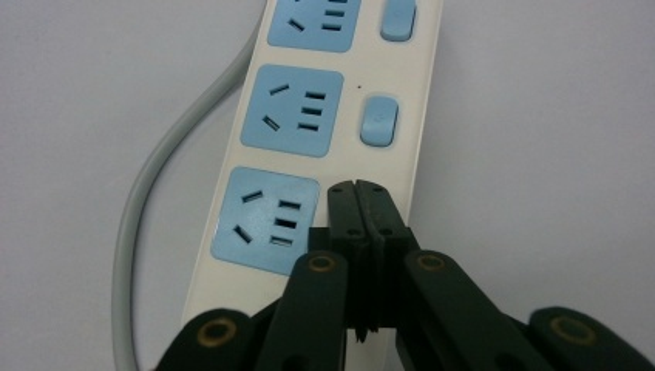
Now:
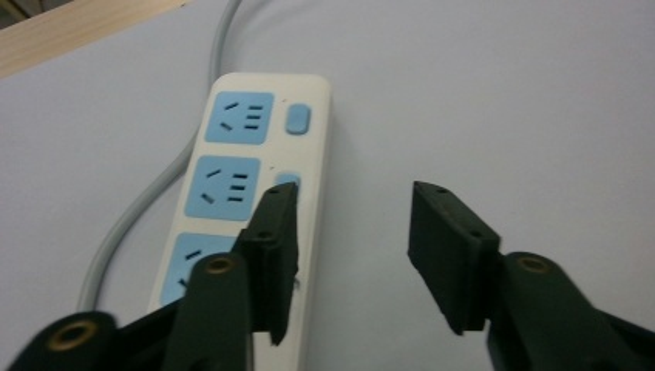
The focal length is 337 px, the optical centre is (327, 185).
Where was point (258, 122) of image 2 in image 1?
[341, 21]
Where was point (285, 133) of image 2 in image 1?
[378, 39]
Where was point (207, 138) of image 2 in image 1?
[271, 40]
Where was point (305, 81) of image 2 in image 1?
out of view
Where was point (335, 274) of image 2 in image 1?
[427, 234]
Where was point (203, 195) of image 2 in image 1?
[265, 119]
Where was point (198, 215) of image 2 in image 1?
[258, 145]
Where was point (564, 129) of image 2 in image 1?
out of view
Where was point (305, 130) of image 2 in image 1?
[407, 36]
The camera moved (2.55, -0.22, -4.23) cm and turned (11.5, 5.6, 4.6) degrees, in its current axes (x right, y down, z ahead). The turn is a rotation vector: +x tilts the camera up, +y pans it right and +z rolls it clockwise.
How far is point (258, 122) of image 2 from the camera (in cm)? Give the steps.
Same point in image 1: (341, 21)
Lens distortion: small
Without the rotation = (341, 21) rotated by (-11.5, -5.6, -4.6) degrees = (298, 99)
Disparity in x = 298 - 258 = 40 px
Pixels from centre = 298 - 327 = -29 px
Depth = (focal length * move right - pixels from centre * move ahead) / disparity = (337 * 2.55 - (-29) * (-4.23)) / 40 = (859.35 - 122.67) / 40 = 736.68 / 40 = 18.4 cm
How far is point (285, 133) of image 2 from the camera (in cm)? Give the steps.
Same point in image 1: (378, 39)
Lens distortion: small
Without the rotation = (378, 39) rotated by (-11.5, -5.6, -4.6) degrees = (334, 113)
Disparity in x = 334 - 285 = 49 px
Pixels from centre = 334 - 327 = 7 px
Depth = (focal length * move right - pixels from centre * move ahead) / disparity = (337 * 2.55 - 7 * (-4.23)) / 49 = (859.35 - (-29.61)) / 49 = 888.96 / 49 = 18.1 cm
